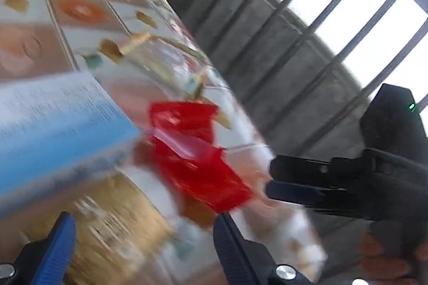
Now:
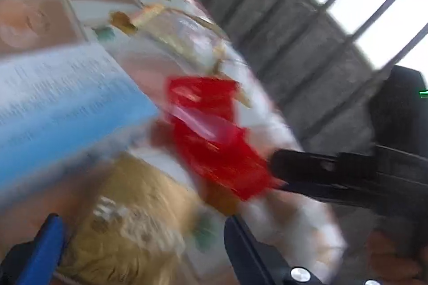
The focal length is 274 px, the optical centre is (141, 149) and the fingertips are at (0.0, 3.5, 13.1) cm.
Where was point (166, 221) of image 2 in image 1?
[147, 231]
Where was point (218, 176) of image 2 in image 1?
[196, 192]
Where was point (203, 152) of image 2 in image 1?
[181, 170]
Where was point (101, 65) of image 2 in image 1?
[89, 91]
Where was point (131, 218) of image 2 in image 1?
[115, 227]
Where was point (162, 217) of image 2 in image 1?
[143, 228]
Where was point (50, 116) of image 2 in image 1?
[44, 135]
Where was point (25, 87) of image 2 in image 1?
[22, 109]
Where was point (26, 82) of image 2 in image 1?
[23, 105]
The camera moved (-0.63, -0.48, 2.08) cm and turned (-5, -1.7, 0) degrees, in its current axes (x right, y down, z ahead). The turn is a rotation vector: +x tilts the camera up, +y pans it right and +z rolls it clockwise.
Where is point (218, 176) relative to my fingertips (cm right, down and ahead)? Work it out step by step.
In image 1: (196, 192)
Lens distortion: too large to triangulate
Depth by eye ≈ 19.4 cm
Right of the camera = (x − centre x) × depth ÷ focal length = (218 − 141) × 19.4 ÷ 274 = 5.5 cm
Down from the camera = (y − centre y) × depth ÷ focal length = (176 − 149) × 19.4 ÷ 274 = 1.9 cm
Offset = (right, down, depth) − fingertips = (5.5, 1.9, 19.4) − (0.0, 3.5, 13.1) = (5.5, -1.6, 6.3) cm
Between the fingers? no
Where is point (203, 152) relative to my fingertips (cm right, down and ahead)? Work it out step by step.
In image 1: (181, 170)
Lens distortion: small
Corrected for the turn = (181, 170) rotated by (5, 1.7, 0) degrees = (189, 146)
Disparity in x = 189 − 203 = -14 px
Pixels from centre = 189 − 141 = 48 px
Depth = (focal length × move right − pixels from centre × move ahead) ÷ disparity = (274 × (-0.63) − 48 × 2.08) ÷ (-14) = (-172.62 − 99.84) ÷ (-14) = -272.46 ÷ (-14) = 19.5 cm
Right of the camera = (x − centre x) × depth ÷ focal length = (203 − 141) × 19.5 ÷ 274 = 4.4 cm
Down from the camera = (y − centre y) × depth ÷ focal length = (152 − 149) × 19.5 ÷ 274 = 0.2 cm
Offset = (right, down, depth) − fingertips = (4.4, 0.2, 19.5) − (0.0, 3.5, 13.1) = (4.4, -3.3, 6.4) cm
Between the fingers? no
